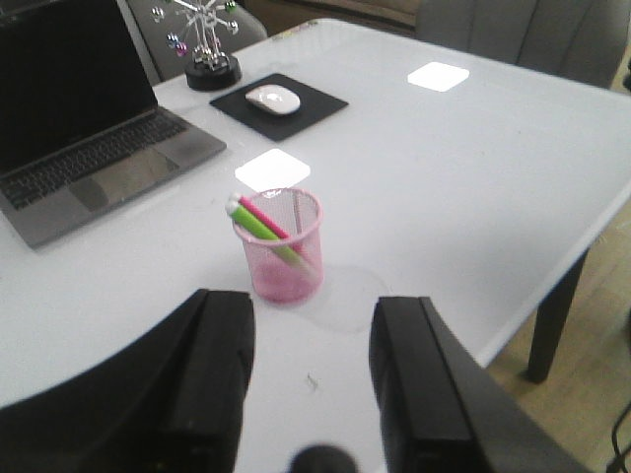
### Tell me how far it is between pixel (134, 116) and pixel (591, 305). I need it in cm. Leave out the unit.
129.3

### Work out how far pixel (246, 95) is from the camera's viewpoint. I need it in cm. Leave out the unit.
83.8

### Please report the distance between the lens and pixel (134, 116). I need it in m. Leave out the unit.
0.836

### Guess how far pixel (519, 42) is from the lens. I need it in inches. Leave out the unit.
44.1

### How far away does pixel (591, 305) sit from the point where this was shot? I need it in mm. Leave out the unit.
1383

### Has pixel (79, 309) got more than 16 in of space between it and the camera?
yes

